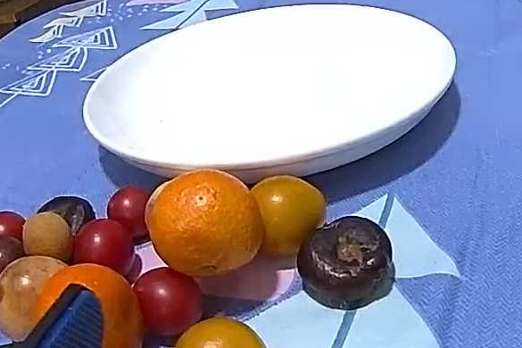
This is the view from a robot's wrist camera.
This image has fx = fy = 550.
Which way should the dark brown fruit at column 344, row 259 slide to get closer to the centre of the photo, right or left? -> left
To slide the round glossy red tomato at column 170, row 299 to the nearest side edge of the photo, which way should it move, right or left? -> left
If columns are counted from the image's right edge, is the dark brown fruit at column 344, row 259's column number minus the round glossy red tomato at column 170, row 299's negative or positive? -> negative
